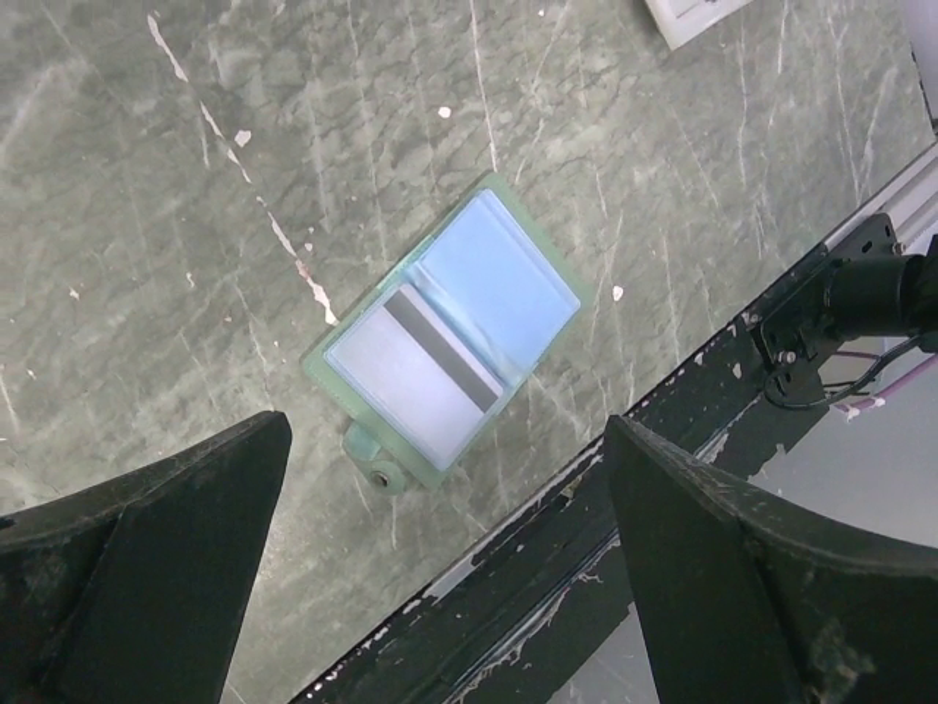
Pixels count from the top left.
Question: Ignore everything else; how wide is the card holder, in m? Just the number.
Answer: 0.101

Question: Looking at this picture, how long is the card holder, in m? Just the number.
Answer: 0.163

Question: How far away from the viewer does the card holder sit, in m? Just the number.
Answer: 0.335

